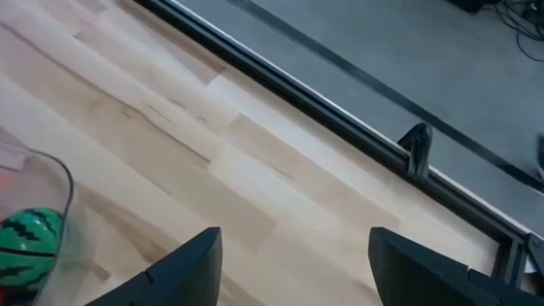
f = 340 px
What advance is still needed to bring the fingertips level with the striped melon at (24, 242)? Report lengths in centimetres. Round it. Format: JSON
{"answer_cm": 11}
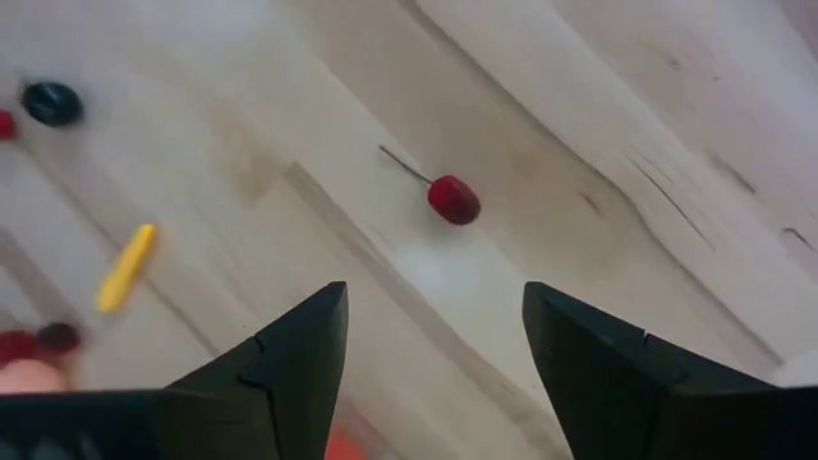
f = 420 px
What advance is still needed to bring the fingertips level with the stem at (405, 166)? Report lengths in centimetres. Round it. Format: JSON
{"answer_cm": 10}
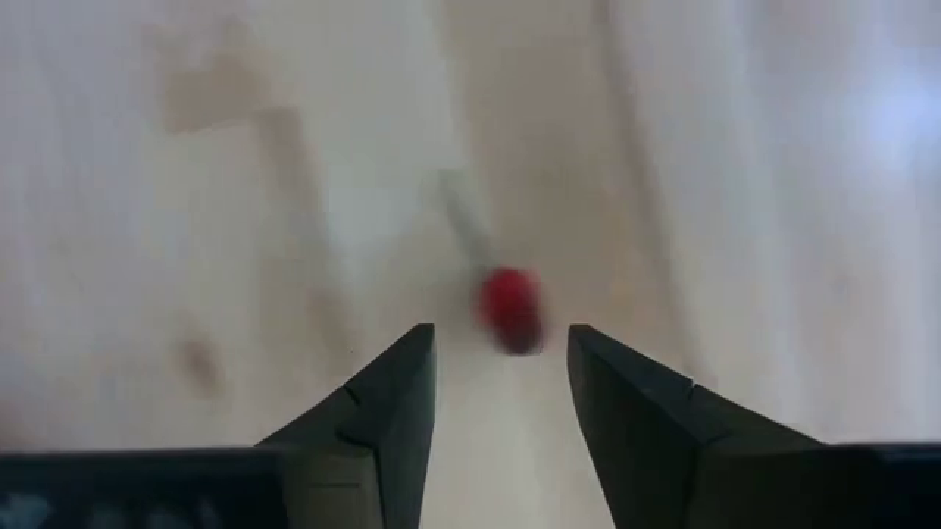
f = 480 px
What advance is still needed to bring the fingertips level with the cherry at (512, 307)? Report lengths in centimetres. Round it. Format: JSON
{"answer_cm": 3}
